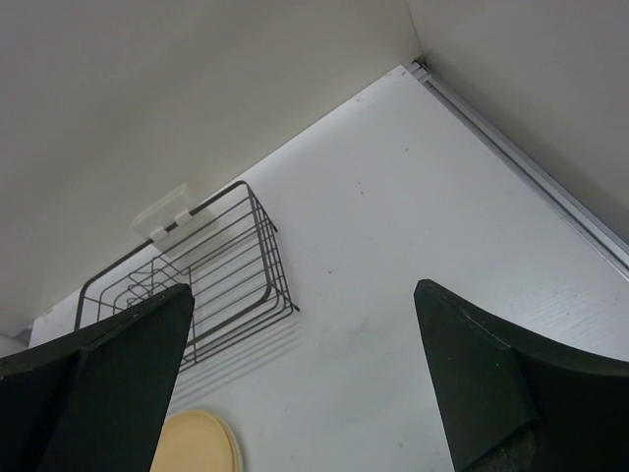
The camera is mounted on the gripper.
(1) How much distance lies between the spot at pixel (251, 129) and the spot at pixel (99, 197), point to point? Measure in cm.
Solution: 34.6
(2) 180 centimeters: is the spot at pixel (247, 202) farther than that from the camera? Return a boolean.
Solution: False
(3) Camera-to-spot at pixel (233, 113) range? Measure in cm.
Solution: 76.0
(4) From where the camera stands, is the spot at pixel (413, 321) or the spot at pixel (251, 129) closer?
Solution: spot at pixel (413, 321)
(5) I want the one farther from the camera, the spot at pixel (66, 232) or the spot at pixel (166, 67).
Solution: spot at pixel (66, 232)
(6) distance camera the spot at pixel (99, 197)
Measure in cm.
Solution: 80.3
